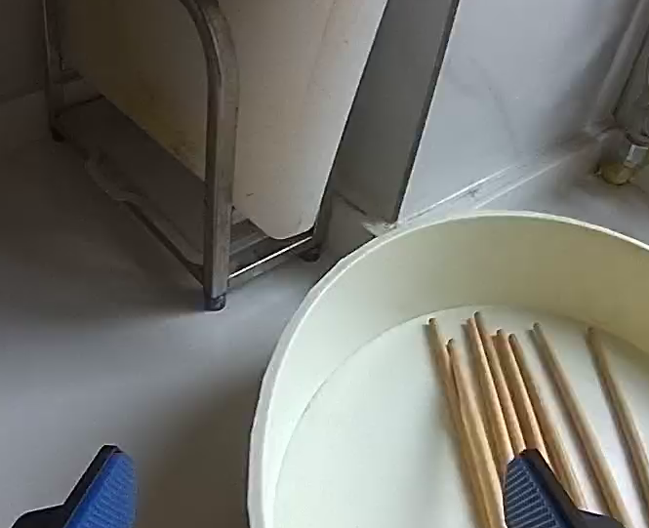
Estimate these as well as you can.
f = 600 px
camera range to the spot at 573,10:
0.33 meters
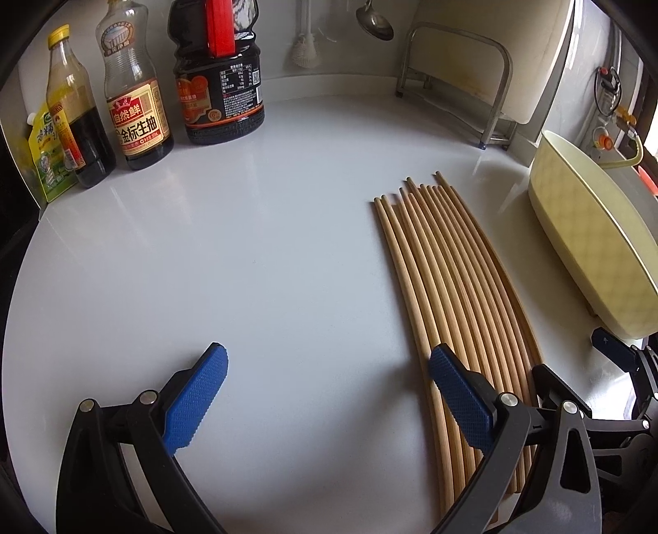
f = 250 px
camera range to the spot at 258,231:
0.17 meters
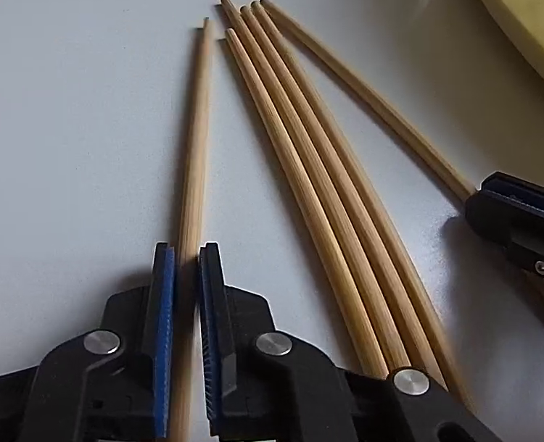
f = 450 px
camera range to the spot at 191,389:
0.12 meters
